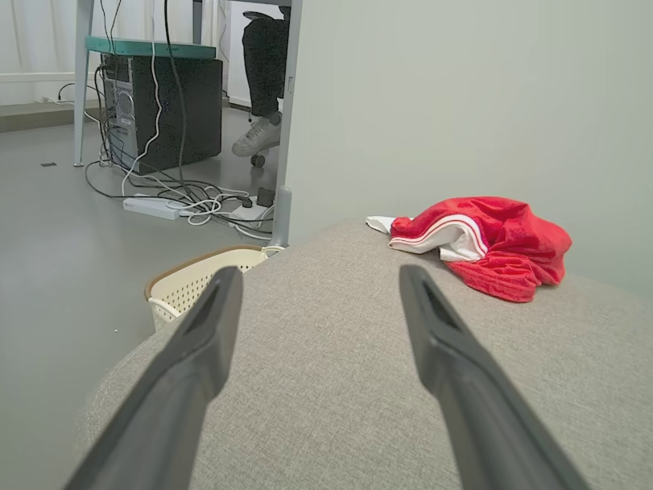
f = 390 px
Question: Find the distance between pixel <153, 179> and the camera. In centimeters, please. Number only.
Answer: 169.5

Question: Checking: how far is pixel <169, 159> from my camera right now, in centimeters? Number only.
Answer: 179.2

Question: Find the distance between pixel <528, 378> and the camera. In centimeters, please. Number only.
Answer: 29.9

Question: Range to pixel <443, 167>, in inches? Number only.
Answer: 32.6

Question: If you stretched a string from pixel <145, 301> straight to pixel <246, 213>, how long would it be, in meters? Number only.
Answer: 0.576

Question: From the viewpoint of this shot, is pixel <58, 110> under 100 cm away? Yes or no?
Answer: No

